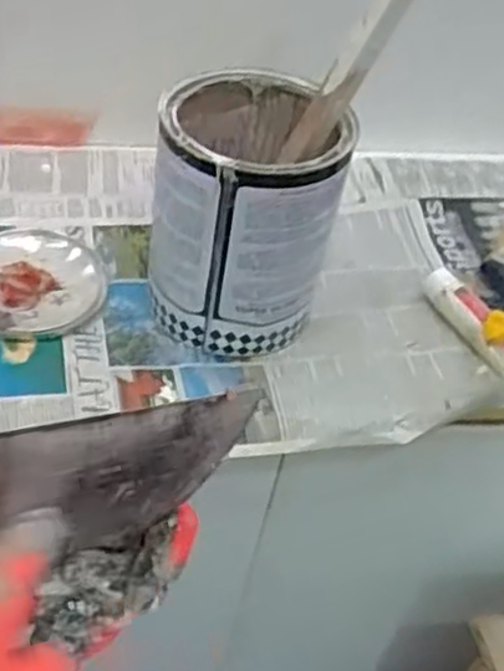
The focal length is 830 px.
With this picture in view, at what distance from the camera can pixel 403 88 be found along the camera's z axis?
1.078m

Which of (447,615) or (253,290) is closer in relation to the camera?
(253,290)

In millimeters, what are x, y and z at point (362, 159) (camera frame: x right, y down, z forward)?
(134, -216, 1055)

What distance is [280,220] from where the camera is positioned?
2.230 feet

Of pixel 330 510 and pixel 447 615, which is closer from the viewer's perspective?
pixel 330 510

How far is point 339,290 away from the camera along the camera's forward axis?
0.861m

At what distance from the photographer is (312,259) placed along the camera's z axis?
0.727 m

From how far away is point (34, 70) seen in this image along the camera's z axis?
1.079 m

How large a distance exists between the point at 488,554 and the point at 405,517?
14.6 centimetres

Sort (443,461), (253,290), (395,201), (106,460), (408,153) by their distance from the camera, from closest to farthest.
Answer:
1. (106,460)
2. (253,290)
3. (443,461)
4. (395,201)
5. (408,153)

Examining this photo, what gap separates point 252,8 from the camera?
106.0cm

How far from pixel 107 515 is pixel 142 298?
458 mm

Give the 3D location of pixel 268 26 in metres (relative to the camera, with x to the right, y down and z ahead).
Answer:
(0.018, -0.392, 1.080)

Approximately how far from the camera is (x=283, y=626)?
1.138 meters

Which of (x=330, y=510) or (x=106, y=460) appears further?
(x=330, y=510)

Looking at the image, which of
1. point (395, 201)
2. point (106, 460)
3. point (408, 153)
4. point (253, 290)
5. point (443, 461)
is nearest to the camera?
point (106, 460)

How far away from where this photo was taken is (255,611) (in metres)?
1.107

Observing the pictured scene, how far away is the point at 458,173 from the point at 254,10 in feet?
1.066

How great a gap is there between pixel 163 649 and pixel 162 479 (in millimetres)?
842

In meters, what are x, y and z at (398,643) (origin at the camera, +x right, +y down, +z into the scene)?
(0.203, 0.431, 1.175)

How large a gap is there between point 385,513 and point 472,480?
0.358ft

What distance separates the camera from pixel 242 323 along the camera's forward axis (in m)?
0.756

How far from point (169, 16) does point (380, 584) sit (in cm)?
77.5
